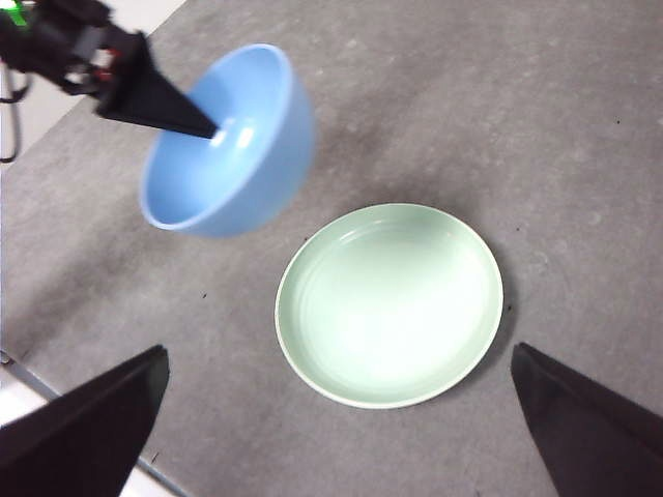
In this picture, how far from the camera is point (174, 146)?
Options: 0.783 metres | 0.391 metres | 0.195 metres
0.391 metres
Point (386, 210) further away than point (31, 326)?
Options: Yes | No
No
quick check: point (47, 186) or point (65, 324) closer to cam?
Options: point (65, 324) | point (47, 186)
point (65, 324)
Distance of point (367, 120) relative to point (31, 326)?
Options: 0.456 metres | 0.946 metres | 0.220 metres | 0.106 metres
0.456 metres
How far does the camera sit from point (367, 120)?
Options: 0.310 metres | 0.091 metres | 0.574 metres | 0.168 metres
0.574 metres
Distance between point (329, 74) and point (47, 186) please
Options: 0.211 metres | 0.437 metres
0.437 metres
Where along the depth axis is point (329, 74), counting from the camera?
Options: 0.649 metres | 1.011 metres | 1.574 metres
0.649 metres
